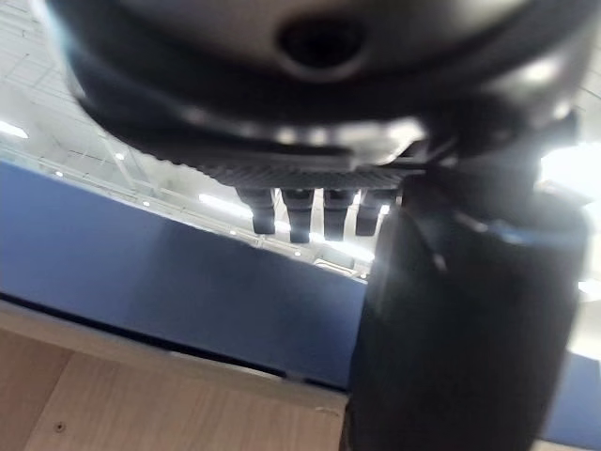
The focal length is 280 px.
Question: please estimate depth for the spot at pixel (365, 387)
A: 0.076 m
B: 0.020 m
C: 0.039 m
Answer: A

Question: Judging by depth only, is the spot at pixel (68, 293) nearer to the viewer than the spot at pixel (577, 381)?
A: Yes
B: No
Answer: A

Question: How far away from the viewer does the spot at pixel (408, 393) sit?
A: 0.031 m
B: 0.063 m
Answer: B

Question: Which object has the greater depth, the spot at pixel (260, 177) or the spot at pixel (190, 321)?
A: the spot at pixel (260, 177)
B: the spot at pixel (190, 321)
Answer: B

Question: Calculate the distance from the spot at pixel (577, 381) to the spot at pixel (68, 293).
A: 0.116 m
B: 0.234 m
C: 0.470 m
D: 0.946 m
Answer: B

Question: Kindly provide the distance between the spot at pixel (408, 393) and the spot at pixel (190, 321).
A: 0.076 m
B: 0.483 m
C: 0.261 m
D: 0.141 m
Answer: A

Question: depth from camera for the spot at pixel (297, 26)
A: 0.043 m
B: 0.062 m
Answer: A

